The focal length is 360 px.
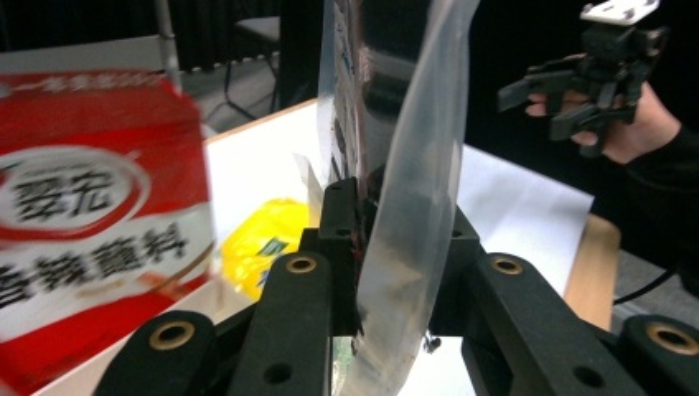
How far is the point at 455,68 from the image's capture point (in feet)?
0.179

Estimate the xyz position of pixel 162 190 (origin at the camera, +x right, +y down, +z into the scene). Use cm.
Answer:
(-12.0, -0.5, 22.9)

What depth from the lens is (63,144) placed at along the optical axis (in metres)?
0.181

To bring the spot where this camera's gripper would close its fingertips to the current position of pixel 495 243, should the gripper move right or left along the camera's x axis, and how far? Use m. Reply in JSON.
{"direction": "right", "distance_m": 0.171}

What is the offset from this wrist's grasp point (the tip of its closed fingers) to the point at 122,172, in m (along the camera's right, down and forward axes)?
(-0.141, -0.023, 0.093)

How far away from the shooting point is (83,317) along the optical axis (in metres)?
0.236

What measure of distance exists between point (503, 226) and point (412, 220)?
449 mm

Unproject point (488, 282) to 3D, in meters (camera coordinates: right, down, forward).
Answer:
(0.026, 0.016, 0.068)

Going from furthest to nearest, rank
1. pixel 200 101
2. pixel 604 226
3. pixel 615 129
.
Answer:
1. pixel 200 101
2. pixel 604 226
3. pixel 615 129

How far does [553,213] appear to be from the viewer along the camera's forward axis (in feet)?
1.663

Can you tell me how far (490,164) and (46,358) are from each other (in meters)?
0.589

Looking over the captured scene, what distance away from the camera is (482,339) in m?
0.073

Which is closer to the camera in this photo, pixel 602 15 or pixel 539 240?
pixel 602 15

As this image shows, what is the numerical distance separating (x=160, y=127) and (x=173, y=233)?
0.078 m

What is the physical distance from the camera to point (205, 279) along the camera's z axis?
284 millimetres

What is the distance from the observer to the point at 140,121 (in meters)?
0.200

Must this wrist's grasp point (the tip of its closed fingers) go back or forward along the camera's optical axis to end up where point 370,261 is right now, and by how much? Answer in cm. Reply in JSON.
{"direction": "back", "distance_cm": 4.2}

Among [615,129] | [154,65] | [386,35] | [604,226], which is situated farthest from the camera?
[154,65]

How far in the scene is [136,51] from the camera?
5.111 feet

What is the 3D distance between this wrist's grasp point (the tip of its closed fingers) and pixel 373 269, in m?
0.043

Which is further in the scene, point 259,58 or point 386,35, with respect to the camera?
point 259,58

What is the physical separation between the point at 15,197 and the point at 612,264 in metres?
0.601

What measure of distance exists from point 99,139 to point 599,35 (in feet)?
1.435

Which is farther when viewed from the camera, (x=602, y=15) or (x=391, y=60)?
(x=602, y=15)

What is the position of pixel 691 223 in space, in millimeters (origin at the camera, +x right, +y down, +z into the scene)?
(390, 29, 406)

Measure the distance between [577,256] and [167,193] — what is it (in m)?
0.493

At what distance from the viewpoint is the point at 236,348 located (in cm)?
6.7
